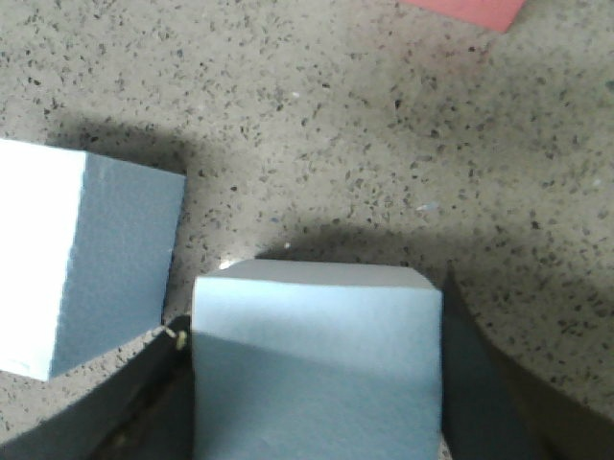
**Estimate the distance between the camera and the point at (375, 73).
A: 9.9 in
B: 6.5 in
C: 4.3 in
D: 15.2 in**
B

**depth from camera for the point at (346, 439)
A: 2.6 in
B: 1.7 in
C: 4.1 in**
C

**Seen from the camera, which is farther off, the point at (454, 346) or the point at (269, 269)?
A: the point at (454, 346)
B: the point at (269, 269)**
B

